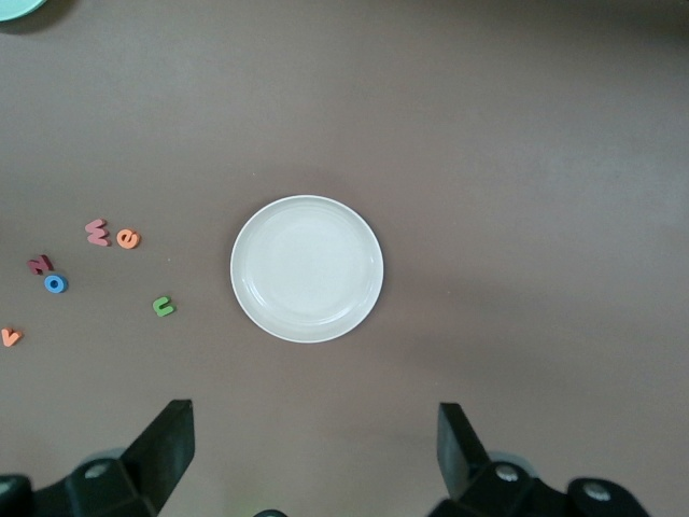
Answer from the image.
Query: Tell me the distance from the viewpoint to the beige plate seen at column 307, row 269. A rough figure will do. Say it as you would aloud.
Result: Fifty-six centimetres.
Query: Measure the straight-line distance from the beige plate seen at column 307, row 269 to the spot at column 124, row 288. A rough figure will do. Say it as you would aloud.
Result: Twenty-five centimetres.
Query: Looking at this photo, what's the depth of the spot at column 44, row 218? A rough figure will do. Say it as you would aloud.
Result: Fifty-five centimetres.
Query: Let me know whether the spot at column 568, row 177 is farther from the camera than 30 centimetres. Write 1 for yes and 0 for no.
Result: 1
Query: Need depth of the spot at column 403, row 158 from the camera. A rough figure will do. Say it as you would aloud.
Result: Fifty-four centimetres.
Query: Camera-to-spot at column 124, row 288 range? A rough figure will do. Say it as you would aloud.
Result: Fifty-seven centimetres.
